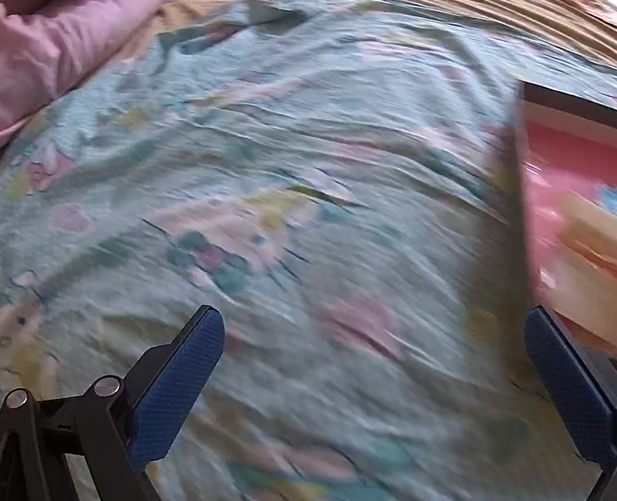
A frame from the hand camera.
Give the pixel coordinates of the bedspread.
313,163
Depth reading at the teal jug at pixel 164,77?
This image doesn't seem to have a teal jug in it.
